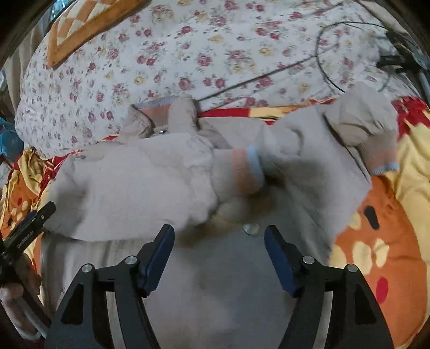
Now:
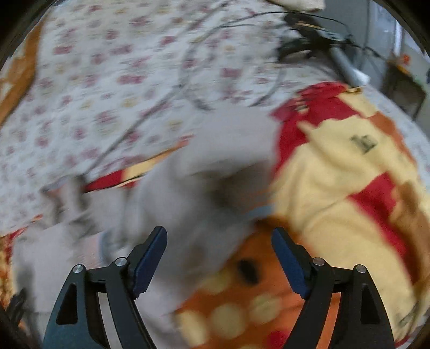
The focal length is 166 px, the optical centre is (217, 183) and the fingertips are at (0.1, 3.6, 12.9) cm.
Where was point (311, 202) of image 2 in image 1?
[411, 175]
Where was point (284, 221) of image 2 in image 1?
[394, 183]
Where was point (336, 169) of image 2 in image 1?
[424, 159]
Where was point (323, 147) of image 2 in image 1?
[418, 141]
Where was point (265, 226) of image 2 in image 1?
[383, 183]
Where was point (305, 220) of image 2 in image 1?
[407, 187]
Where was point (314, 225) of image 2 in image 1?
[412, 193]
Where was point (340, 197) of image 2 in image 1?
[427, 178]
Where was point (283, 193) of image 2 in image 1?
[397, 162]
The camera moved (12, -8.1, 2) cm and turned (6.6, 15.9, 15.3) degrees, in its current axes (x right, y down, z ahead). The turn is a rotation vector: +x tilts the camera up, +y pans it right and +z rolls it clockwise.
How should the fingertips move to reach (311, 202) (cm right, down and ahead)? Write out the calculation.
In image 1: (411, 175)
Lens distortion: too large to triangulate
Depth by eye ≈ 15.8 cm
Right of the camera ≈ 10.2 cm
Down from the camera ≈ 2.0 cm
From the fingertips = (right, down, depth) − fingertips = (10.2, 2.0, 15.8) − (0.1, 3.6, 12.9) = (10.1, -1.6, 2.9) cm
If I closed now, would that point be between the fingertips? no
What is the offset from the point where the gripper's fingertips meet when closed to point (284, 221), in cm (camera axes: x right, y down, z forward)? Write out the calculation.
In image 1: (394, 183)
Lens distortion: too large to triangulate
Depth by eye ≈ 18.0 cm
Right of the camera ≈ 7.8 cm
Down from the camera ≈ 4.4 cm
From the fingertips = (right, down, depth) − fingertips = (7.8, 4.4, 18.0) − (0.1, 3.6, 12.9) = (7.7, 0.8, 5.1) cm
If I closed now, would that point be between the fingertips? no
